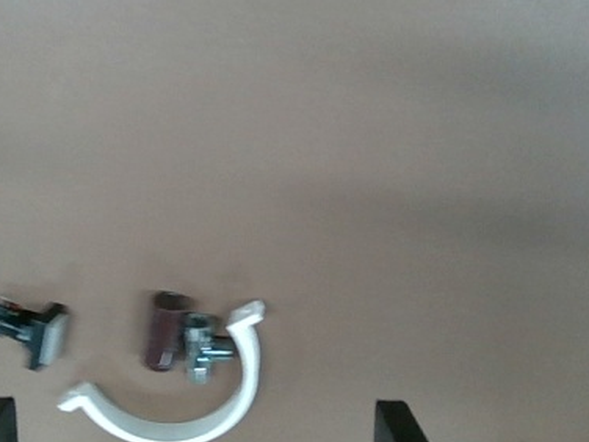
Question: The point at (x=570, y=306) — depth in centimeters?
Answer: 51.3 cm.

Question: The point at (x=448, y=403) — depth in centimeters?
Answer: 54.4 cm.

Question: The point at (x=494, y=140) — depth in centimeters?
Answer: 46.1 cm.

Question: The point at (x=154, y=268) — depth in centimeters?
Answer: 49.0 cm.

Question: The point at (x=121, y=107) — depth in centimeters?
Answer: 44.1 cm.

